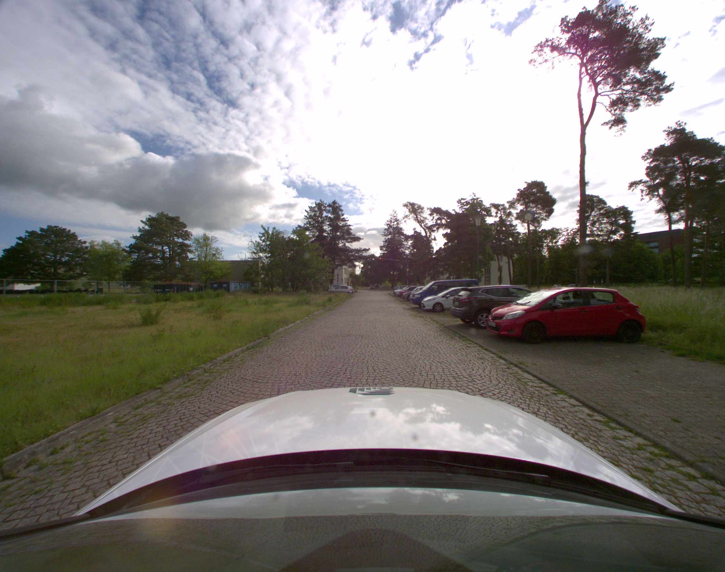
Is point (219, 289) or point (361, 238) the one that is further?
point (361, 238)

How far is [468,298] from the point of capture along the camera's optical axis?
10.1 m

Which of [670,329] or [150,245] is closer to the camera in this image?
[670,329]

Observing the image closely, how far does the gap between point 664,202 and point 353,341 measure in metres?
52.1

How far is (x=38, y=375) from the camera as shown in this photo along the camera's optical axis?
14.5 feet

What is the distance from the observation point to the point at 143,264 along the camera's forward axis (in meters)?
57.5

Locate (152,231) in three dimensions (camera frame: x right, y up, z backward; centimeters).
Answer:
(-4733, 1161, -5974)

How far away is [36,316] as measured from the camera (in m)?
13.0

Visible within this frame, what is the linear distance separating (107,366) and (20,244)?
310 ft

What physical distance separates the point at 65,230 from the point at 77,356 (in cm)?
9677

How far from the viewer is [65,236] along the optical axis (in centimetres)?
6815

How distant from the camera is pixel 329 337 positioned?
8.11m

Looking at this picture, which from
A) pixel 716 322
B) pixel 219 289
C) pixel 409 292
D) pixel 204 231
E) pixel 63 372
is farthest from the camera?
pixel 204 231

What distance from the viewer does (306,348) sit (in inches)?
269

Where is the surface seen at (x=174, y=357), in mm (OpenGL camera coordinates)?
(-3933, -1478, -5541)

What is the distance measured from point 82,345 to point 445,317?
1332 cm

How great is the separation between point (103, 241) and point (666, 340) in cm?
9442

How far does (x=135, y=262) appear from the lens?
5664 cm

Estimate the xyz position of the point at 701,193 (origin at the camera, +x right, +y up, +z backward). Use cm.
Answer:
(3770, 1012, -3062)

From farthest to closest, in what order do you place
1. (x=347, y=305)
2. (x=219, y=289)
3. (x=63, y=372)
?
(x=219, y=289)
(x=347, y=305)
(x=63, y=372)

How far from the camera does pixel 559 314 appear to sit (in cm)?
731

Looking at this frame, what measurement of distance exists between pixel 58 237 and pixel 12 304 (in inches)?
2987

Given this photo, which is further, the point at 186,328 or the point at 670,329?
the point at 186,328
